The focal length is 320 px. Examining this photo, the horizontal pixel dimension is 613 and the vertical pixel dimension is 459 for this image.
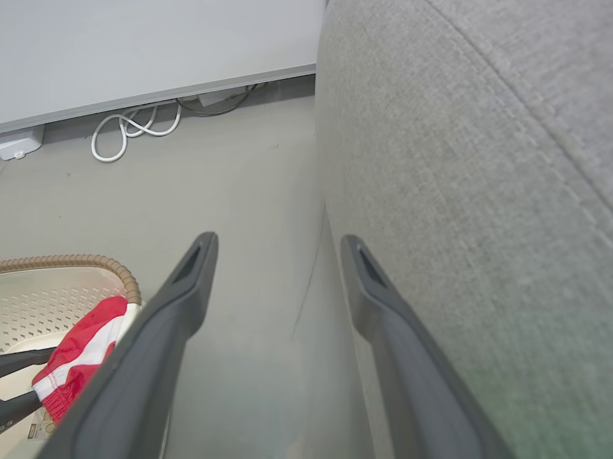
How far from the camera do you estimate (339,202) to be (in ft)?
0.789

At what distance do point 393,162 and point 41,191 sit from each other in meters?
0.692

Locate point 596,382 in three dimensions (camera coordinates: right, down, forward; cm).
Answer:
(6.3, 3.3, 6.9)

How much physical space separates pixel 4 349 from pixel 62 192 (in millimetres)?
305

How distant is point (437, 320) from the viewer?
0.365 feet

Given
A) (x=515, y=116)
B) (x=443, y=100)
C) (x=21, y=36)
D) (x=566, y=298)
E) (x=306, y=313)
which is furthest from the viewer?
(x=21, y=36)

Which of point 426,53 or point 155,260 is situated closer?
point 426,53

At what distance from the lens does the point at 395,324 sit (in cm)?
7.2

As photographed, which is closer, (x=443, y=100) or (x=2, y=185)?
(x=443, y=100)

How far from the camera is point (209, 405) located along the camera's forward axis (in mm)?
348

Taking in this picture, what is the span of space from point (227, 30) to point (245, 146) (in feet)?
0.655

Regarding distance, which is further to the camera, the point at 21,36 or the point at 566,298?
the point at 21,36

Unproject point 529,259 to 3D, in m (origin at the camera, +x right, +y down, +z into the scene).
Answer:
(0.059, 0.008, 0.086)

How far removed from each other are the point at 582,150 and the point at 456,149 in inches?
1.39

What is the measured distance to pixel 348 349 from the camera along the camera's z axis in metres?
0.378

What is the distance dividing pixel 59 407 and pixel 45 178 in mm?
531

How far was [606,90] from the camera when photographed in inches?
3.39

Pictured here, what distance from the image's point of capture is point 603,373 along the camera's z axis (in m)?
0.068

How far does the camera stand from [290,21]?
53.1 cm

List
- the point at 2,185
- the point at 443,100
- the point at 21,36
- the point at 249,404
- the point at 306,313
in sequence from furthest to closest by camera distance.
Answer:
the point at 2,185
the point at 21,36
the point at 306,313
the point at 249,404
the point at 443,100

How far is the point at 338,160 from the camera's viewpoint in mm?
233

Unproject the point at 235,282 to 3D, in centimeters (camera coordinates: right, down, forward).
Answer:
(-10.1, 7.4, 43.4)

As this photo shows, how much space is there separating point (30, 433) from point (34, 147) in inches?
23.47
